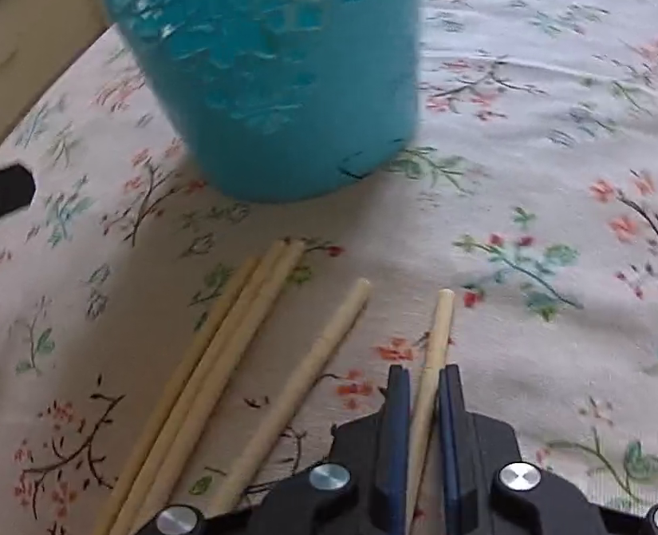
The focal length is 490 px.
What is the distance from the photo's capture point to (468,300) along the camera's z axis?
142mm

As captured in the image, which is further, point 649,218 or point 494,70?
point 494,70

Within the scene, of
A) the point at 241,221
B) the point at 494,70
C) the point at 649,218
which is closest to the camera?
the point at 649,218

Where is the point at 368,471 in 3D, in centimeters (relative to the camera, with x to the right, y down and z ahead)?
(0.6, 3.6, 8.2)

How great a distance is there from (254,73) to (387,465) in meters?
0.110

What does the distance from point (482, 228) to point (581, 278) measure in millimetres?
37

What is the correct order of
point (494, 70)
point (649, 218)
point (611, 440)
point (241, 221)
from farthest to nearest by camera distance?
point (494, 70) > point (241, 221) > point (649, 218) > point (611, 440)

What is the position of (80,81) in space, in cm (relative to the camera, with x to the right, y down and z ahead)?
(-17.7, -12.3, 29.1)

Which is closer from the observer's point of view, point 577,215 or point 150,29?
point 150,29

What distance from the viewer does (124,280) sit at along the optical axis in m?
0.177

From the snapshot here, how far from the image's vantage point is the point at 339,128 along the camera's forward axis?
0.525ft

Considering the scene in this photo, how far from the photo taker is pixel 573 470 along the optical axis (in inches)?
4.10

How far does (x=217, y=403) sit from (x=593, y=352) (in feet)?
0.361

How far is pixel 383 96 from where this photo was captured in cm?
15.9

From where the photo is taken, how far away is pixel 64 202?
21.6 centimetres

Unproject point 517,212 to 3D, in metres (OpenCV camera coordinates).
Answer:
(0.063, -0.019, 0.157)

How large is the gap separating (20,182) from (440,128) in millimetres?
175

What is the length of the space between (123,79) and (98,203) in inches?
4.39

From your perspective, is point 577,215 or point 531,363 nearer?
point 531,363

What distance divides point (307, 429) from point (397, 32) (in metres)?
0.124

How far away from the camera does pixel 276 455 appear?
127 millimetres

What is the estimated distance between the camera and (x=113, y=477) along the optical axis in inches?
5.17

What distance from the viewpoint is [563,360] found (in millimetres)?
123
